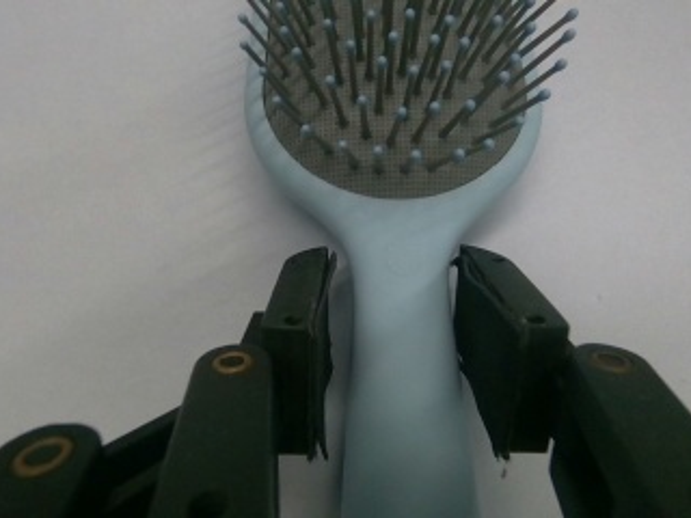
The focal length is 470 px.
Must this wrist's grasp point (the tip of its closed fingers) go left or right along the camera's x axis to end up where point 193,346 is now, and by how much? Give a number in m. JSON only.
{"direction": "left", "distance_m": 0.046}

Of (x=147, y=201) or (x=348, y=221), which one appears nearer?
(x=348, y=221)

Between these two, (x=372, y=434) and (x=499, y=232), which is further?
(x=499, y=232)

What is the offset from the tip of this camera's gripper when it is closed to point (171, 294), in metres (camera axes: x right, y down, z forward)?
(-0.053, 0.002, 0.002)

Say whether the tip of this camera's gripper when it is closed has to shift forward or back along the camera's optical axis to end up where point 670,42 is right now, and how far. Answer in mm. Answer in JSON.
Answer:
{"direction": "forward", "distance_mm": 21}

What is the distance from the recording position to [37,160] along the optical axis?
0.125 metres

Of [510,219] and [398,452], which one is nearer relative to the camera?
[398,452]

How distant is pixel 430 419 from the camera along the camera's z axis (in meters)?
0.078

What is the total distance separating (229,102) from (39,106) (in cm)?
5.4

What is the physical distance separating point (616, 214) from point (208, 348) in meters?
0.107

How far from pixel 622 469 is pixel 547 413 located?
2.0cm

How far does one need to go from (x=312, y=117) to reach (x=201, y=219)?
0.045m

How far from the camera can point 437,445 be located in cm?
7.6

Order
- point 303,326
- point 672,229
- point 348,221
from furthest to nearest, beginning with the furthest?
point 672,229 → point 348,221 → point 303,326

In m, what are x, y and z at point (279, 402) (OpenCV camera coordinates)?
(-0.010, 0.021, 0.069)

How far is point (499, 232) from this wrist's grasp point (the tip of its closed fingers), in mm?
32

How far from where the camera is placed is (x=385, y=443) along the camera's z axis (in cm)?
7.6

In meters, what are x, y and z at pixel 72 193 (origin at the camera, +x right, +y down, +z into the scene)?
(-0.072, -0.017, 0.122)

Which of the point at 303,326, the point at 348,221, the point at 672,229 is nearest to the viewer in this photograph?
the point at 303,326

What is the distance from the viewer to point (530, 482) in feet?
0.336

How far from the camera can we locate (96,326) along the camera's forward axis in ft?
0.368

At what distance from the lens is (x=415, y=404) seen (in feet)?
0.257

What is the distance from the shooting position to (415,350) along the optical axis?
8.2cm

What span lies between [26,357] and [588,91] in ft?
0.527

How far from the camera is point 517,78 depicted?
0.090m

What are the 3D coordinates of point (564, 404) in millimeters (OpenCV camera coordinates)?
(31, 20, 65)

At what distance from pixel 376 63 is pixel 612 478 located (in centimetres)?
7.7
